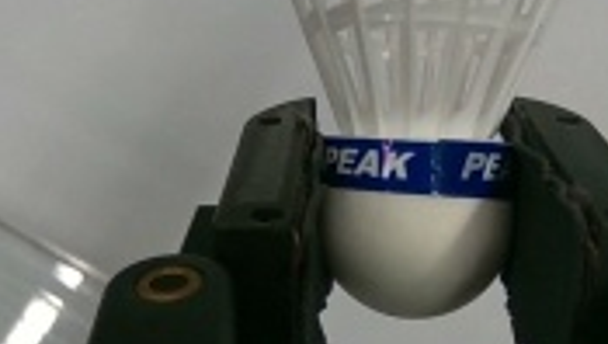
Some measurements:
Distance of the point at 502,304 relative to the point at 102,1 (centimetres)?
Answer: 20.0 cm
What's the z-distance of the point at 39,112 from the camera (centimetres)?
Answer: 30.3 cm
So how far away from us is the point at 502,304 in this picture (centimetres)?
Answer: 27.9 cm
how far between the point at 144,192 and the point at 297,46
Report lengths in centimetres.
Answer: 8.3 cm
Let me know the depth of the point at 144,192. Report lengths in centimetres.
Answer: 29.4 cm
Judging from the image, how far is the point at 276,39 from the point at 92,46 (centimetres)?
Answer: 7.5 cm
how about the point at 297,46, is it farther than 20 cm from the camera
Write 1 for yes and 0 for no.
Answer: 1
